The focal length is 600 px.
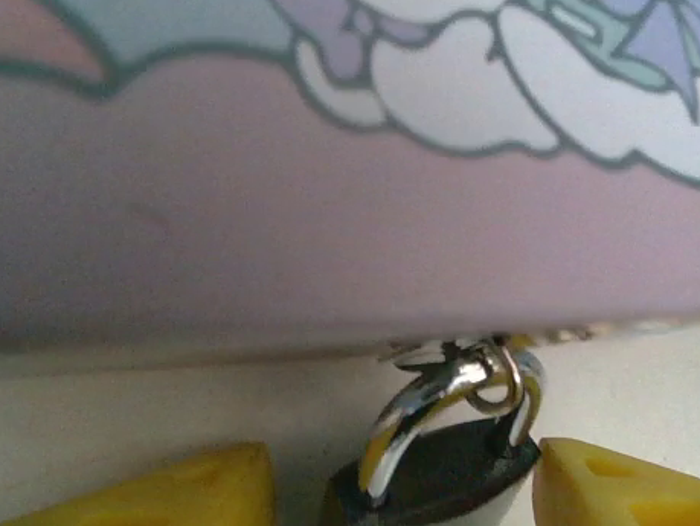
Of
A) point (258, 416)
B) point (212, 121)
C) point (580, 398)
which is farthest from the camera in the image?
point (580, 398)

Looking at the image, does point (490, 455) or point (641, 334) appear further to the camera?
point (641, 334)

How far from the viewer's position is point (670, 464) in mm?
134

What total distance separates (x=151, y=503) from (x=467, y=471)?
0.137 feet

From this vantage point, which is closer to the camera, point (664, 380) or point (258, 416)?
point (258, 416)

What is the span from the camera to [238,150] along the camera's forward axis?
0.037m

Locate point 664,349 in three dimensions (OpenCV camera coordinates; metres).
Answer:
(0.077, 0.021, 0.142)

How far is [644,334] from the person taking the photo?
140mm

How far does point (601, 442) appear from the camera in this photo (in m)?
0.128

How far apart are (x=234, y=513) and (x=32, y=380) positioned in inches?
1.45

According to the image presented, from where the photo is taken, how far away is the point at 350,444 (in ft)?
0.349

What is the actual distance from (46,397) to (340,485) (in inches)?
1.77

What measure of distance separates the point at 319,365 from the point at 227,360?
17mm

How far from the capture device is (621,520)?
65 mm

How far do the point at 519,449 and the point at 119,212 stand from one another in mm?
72

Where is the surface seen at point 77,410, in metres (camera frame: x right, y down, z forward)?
(-0.040, 0.022, 0.092)

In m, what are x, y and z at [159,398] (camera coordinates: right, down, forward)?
(-0.030, 0.021, 0.096)

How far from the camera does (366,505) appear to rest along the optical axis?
0.079m

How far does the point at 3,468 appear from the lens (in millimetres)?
87

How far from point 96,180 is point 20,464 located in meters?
0.070

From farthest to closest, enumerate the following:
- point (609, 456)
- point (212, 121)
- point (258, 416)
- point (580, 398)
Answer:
1. point (580, 398)
2. point (258, 416)
3. point (609, 456)
4. point (212, 121)

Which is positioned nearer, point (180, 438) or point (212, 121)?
point (212, 121)

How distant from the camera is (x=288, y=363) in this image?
105 mm
